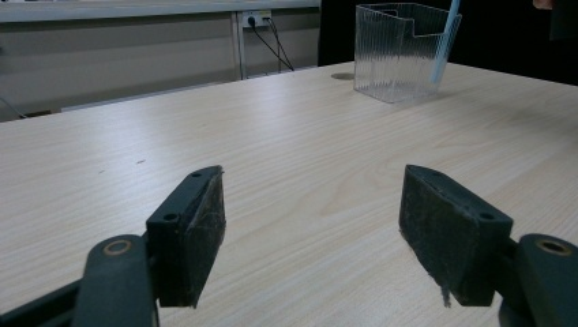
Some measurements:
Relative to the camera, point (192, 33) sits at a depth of 142.6 cm.
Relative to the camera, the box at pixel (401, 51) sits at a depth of 35.7 cm.
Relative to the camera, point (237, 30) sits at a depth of 154.6 cm.
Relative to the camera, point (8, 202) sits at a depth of 22.2 cm.
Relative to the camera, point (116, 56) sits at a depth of 128.9 cm.
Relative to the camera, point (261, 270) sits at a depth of 16.7 cm.
